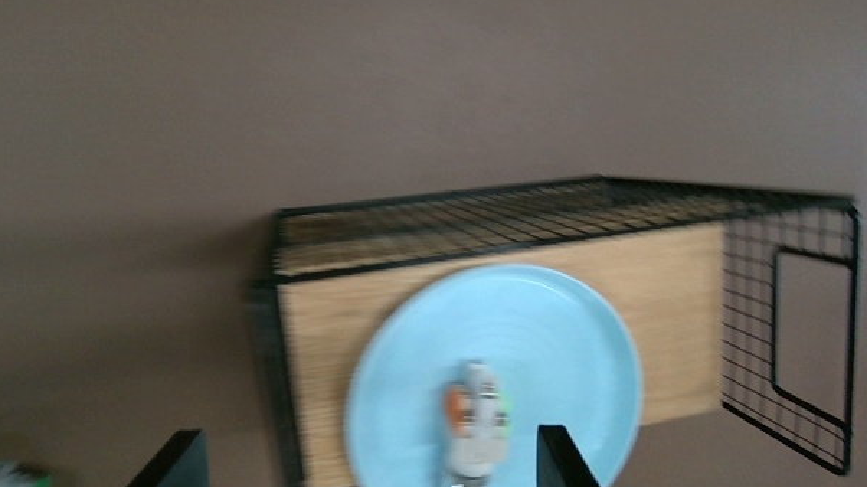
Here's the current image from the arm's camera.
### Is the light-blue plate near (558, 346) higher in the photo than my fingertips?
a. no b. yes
b. yes

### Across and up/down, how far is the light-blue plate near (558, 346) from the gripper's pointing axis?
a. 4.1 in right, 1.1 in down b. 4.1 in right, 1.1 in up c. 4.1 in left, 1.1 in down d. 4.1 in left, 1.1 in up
a. 4.1 in right, 1.1 in down

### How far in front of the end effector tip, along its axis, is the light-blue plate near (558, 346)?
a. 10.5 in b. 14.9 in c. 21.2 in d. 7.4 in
d. 7.4 in

